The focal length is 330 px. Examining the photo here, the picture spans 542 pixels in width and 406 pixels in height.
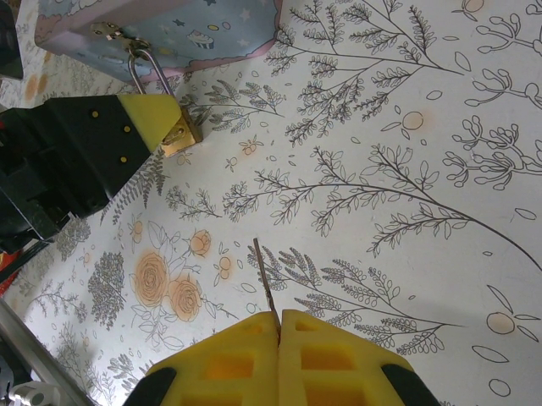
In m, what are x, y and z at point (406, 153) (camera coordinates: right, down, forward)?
(0.061, -0.022, 0.150)

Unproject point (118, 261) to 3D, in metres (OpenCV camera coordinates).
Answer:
(-0.127, 0.048, 0.270)

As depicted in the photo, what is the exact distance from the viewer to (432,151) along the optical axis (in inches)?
5.67

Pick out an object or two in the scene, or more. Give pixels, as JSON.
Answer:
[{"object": "key", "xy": [264, 275]}]

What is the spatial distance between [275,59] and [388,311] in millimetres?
156

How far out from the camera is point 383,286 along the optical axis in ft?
0.484

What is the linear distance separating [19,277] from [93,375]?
19.8 cm

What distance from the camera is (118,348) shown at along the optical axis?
0.253 meters

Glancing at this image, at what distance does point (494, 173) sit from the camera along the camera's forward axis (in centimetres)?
12.9

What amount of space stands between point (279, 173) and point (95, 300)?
8.19 inches

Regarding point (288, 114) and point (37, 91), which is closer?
point (288, 114)

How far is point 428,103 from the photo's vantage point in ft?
0.484

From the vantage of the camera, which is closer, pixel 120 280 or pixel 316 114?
pixel 316 114

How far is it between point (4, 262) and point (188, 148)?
0.309 m

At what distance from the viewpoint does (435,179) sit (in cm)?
14.1

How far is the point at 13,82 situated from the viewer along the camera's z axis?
50.5cm

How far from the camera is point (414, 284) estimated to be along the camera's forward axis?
0.460 feet

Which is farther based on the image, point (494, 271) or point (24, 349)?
point (24, 349)
